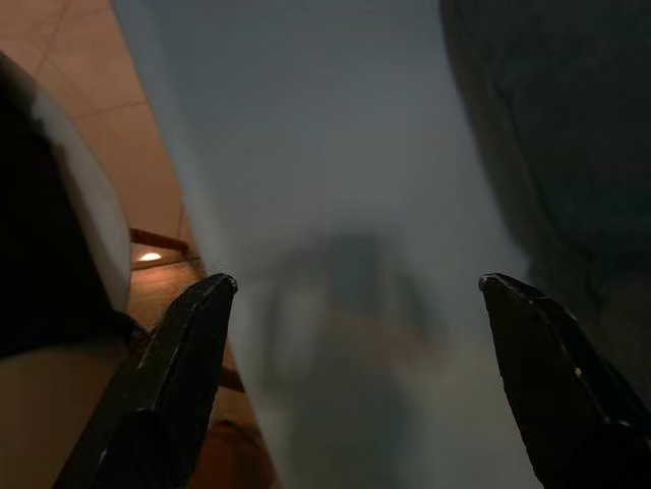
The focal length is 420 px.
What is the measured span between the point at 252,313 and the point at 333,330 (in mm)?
41

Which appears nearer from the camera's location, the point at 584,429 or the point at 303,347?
the point at 584,429

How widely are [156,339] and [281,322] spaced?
5.21 inches

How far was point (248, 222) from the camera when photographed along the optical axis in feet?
0.686

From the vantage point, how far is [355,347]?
0.667 ft

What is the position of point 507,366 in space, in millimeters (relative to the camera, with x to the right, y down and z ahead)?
(42, 29, 98)

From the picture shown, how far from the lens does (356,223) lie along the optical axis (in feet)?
0.684

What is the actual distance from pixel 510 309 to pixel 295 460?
0.483 feet

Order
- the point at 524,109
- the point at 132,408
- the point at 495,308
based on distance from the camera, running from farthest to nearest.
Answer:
the point at 524,109
the point at 495,308
the point at 132,408

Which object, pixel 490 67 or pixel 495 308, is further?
pixel 490 67

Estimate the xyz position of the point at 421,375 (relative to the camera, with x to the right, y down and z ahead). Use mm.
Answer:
(45, 63, 199)

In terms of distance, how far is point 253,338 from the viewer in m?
0.207

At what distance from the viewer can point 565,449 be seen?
72 mm

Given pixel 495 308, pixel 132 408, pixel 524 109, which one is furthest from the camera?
pixel 524 109

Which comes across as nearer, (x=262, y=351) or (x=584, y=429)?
(x=584, y=429)

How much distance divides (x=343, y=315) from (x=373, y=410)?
0.047 m

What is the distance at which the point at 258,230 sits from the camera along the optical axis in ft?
0.686

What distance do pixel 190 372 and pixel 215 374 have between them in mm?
19

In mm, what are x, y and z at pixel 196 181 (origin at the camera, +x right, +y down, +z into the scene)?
(-67, -31, 211)

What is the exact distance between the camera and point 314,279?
0.207 m

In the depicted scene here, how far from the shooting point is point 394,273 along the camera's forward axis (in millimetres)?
206

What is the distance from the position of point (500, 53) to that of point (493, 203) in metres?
0.070

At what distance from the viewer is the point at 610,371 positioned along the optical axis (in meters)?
0.071
